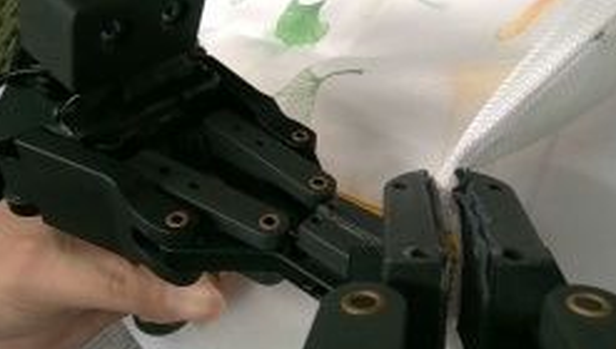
If I drew a straight line from the point at (x=46, y=21) to the point at (x=360, y=310), how long would it be?
1. 14.8 centimetres
2. 6.8 centimetres

1

Distance from camera: which is greater, the point at (x=475, y=36) or the point at (x=71, y=23)?
1. the point at (x=475, y=36)
2. the point at (x=71, y=23)

1

camera to the point at (x=337, y=265) distance pls
1. 8.9 centimetres
2. 16.5 centimetres

2

How far is it from the point at (x=352, y=1) over to the point at (x=350, y=165)?
1. 11.0 centimetres
2. 16.2 centimetres

1

what is distance of the point at (x=350, y=165) to the camera
1. 23.9 centimetres
2. 14.8 centimetres
3. 38.5 centimetres
4. 61.9 centimetres

1

what is distance of the point at (x=46, y=21) to the camera
1. 17.4 centimetres
2. 10.7 centimetres

1

Looking at this photo, what's the depth of the point at (x=352, y=1)?
1. 29.8 centimetres
2. 60.4 centimetres

1

Depth to the point at (x=360, y=310), please.
1. 9.8 centimetres
2. 13.9 centimetres
3. 6.9 centimetres

3

